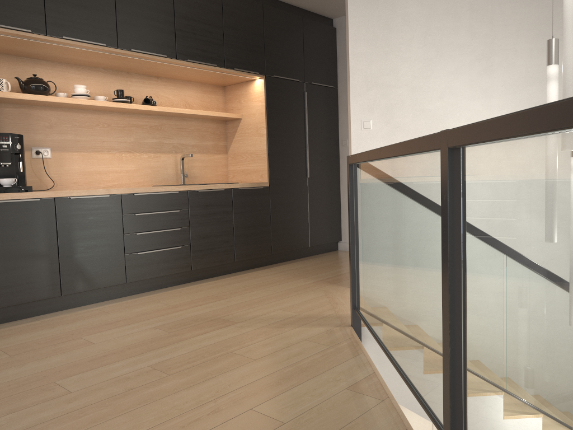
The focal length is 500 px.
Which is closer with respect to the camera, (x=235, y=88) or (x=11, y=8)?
(x=11, y=8)

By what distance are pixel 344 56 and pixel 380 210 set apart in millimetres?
3936

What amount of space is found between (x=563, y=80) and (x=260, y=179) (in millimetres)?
3013

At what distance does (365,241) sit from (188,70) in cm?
272

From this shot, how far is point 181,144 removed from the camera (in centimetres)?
489

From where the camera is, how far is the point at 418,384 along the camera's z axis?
1732 millimetres

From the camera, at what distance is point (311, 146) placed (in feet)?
17.9

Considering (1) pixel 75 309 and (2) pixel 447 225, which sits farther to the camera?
(1) pixel 75 309

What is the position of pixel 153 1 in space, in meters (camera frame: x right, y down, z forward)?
(-1.06, -1.70, 3.95)

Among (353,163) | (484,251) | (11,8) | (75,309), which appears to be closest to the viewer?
(484,251)

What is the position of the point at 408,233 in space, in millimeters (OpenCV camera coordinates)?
(438, 65, 1779)

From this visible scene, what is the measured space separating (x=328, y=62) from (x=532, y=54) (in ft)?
7.73

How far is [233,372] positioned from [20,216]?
1.92 m

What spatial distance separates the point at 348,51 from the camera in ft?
12.4

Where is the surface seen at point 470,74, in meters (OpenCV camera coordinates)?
(1.41, -1.08, 3.81)

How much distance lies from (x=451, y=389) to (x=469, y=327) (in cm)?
21

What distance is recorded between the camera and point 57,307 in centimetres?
350

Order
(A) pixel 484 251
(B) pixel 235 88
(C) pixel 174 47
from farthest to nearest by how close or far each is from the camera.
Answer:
(B) pixel 235 88 → (C) pixel 174 47 → (A) pixel 484 251

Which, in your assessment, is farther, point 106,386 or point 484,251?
point 106,386

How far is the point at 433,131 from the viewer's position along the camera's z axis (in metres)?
3.83

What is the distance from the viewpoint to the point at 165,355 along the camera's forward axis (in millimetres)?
2542

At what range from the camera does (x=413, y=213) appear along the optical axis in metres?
1.71

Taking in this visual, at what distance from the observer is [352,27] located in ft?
12.3
